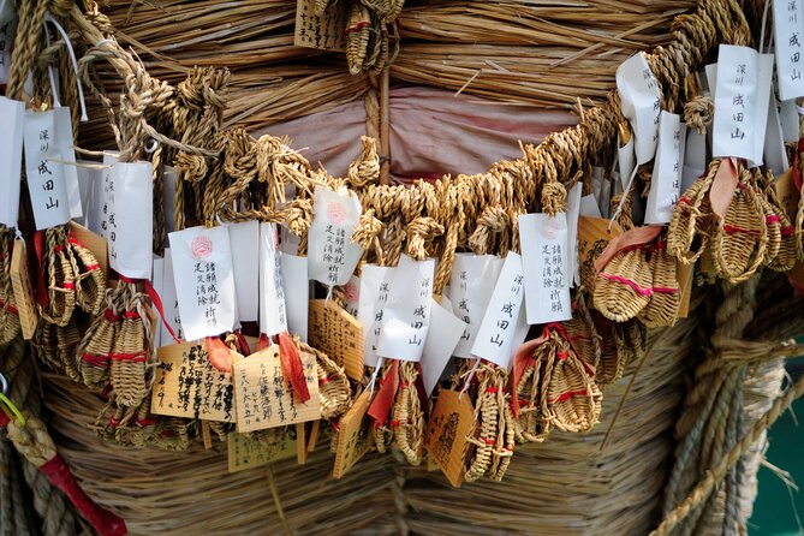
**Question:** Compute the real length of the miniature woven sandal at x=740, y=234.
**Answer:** ~10.0 cm

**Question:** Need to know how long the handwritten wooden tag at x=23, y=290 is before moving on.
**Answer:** ~8.5 cm

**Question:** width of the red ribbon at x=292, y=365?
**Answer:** ~1.6 cm

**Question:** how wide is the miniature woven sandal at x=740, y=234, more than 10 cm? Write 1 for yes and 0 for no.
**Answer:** 0

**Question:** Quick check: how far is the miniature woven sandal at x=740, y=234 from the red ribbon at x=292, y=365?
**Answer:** ~41.4 cm

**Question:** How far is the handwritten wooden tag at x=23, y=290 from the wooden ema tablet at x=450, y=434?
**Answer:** ~39.3 cm

